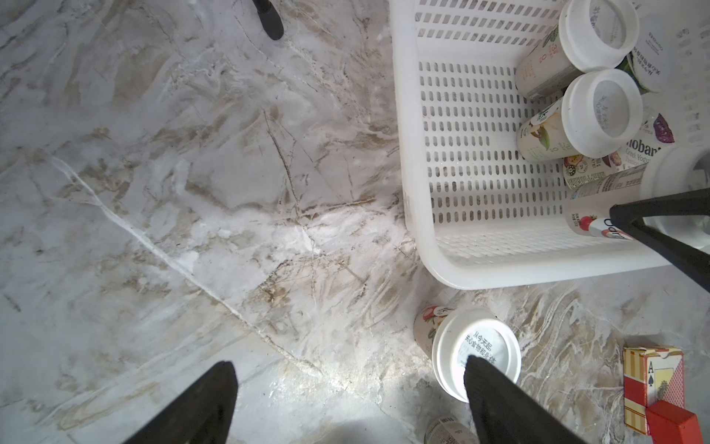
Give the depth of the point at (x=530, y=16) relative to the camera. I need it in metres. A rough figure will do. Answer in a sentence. The camera is separated from the point at (x=530, y=16) by 0.25 metres.
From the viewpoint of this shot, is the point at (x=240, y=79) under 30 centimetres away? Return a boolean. True
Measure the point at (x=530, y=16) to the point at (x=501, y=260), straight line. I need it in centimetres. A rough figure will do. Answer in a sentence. The straight-line distance between the point at (x=530, y=16) and the point at (x=501, y=260) is 24 centimetres.
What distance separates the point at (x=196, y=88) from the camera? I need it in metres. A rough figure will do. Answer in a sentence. The camera sees the point at (x=196, y=88) at a depth of 0.23 metres.
